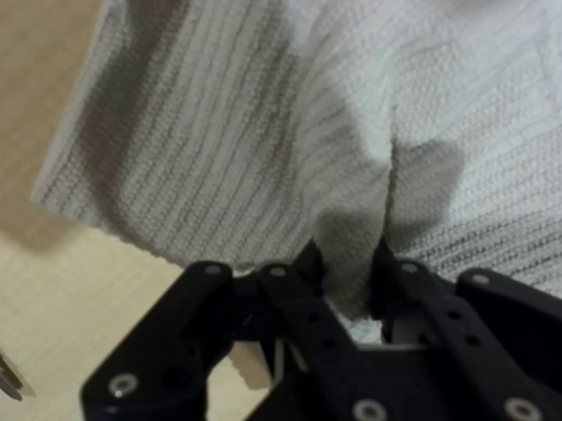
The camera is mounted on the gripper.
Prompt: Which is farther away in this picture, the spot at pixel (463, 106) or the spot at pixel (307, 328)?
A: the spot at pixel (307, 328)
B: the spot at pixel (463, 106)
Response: B

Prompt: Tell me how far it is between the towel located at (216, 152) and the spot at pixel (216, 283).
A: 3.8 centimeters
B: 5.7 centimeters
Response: B

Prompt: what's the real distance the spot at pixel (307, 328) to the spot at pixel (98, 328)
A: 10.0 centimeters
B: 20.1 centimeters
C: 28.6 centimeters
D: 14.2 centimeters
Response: D

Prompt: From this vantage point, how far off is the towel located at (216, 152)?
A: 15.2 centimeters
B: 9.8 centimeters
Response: A

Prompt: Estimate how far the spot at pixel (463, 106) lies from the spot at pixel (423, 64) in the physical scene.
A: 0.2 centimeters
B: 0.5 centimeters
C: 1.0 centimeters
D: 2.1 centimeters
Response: D

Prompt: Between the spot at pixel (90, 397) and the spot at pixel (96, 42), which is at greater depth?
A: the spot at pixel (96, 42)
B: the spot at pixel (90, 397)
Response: A

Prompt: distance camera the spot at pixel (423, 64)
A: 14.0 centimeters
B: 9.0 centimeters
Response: A

